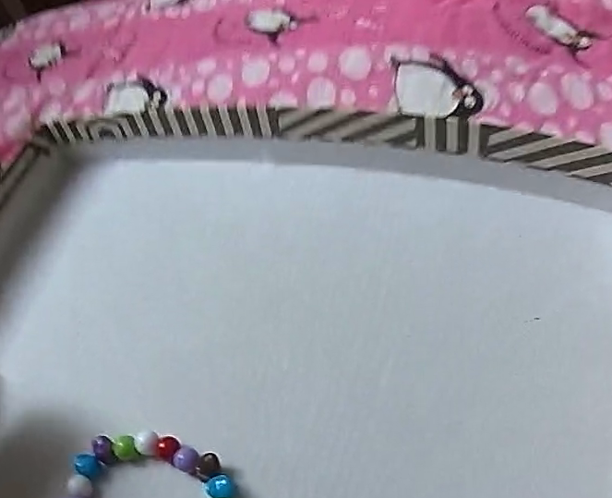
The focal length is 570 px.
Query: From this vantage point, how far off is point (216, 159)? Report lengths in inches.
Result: 12.0 inches
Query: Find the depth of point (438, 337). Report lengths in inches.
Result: 8.7 inches
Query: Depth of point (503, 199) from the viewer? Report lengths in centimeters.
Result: 26.4 centimeters
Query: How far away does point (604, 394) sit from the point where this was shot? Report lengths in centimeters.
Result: 19.7 centimeters
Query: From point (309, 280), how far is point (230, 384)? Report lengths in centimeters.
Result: 5.8 centimeters
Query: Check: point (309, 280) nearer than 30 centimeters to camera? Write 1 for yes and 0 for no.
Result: 1
